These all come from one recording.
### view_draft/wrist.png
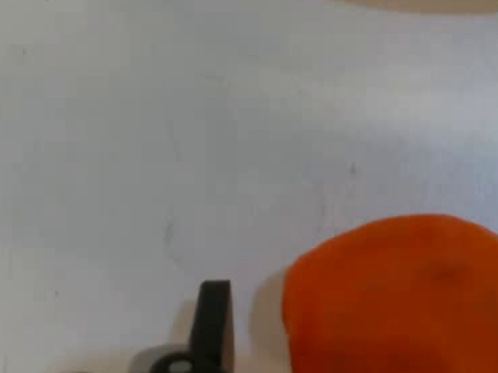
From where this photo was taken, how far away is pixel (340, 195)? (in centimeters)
23 cm.
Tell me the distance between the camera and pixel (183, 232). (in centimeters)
24 cm.
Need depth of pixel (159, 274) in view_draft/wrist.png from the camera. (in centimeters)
24 cm.
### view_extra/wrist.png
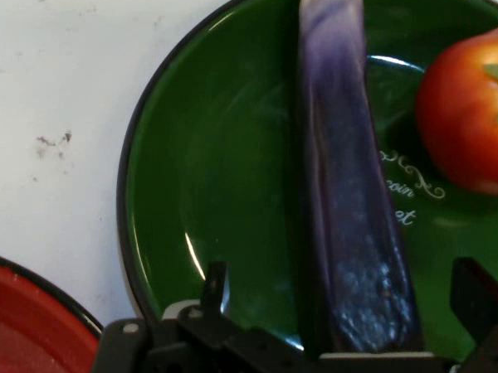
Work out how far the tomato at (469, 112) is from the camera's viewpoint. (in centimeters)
20 cm.
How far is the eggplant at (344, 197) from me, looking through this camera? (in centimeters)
20 cm.
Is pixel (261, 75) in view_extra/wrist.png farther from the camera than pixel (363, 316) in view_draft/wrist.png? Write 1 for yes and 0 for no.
1
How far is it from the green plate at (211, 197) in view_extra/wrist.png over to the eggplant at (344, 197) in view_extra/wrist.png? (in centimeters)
7 cm.
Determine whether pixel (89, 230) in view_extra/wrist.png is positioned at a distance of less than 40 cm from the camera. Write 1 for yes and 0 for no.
1
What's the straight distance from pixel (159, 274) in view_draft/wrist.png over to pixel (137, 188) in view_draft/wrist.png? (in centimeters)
3 cm.
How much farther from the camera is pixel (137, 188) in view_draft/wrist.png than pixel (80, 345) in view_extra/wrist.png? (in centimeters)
5 cm.
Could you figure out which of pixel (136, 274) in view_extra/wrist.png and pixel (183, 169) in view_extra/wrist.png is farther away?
Pixel (183, 169) in view_extra/wrist.png.
